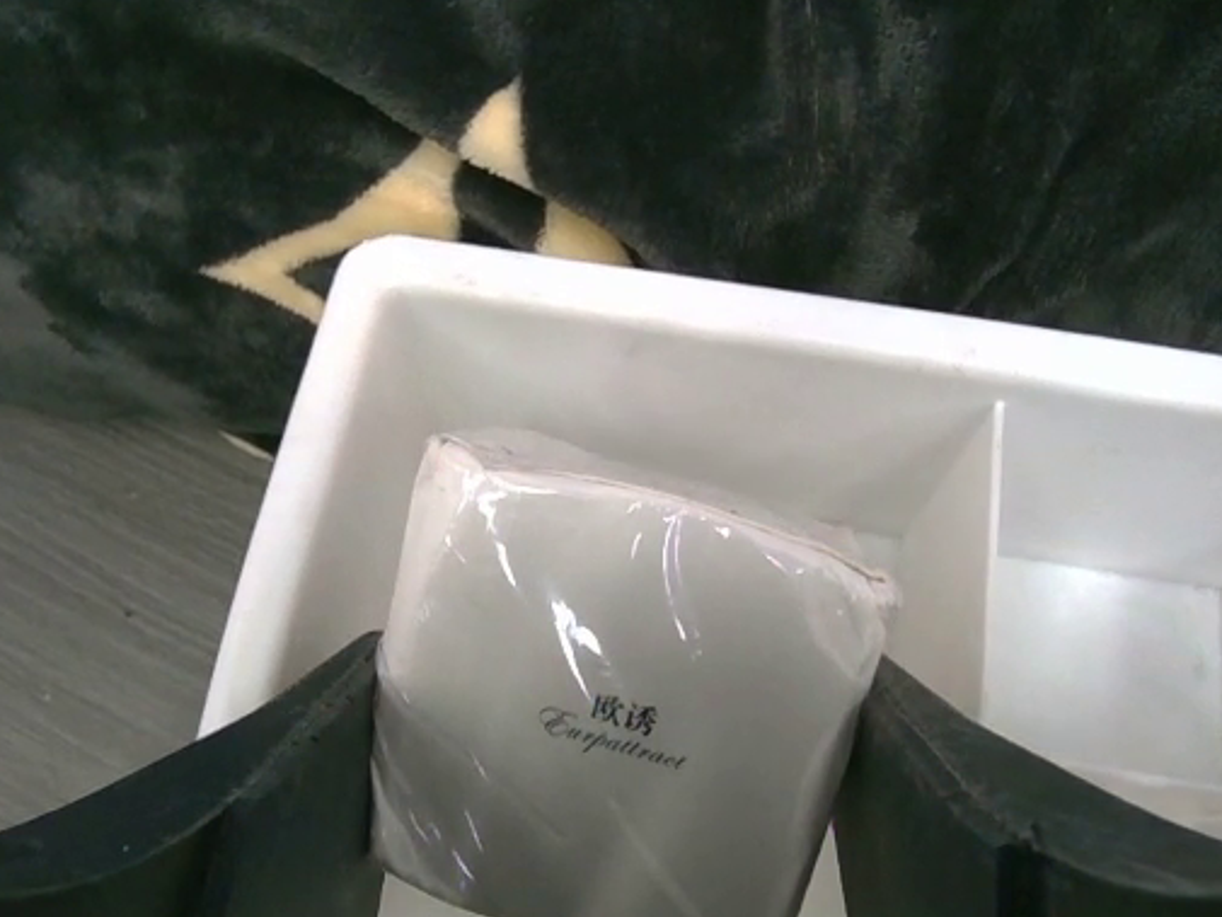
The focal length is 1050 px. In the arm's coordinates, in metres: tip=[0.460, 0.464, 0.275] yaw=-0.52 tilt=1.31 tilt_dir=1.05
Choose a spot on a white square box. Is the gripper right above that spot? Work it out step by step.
White square box: pixel (1189, 533)
Going straight down, the gripper lands at: (609, 660)
Error right in the picture ≈ 0.100 m
Error up in the picture ≈ 0.028 m
Picture right, in the arm's axes = (cos(yaw), sin(yaw)) = (cos(-0.52), sin(-0.52)) = (0.868, -0.497)
Picture up, in the arm's axes = (-sin(yaw), cos(yaw)) = (0.497, 0.868)
Move = error right × picture right + error up × picture up = 0.100 × (0.868, -0.497) + 0.028 × (0.497, 0.868) = (0.101, -0.025) m
Target = tip + move = (0.460, 0.464) + (0.101, -0.025) = (0.561, 0.439) m
Length of the move = √(0.101² + (-0.025)²) = 0.104 m
Lined up (within 0.02 m)? 0.104 ≥ 0.02, so no
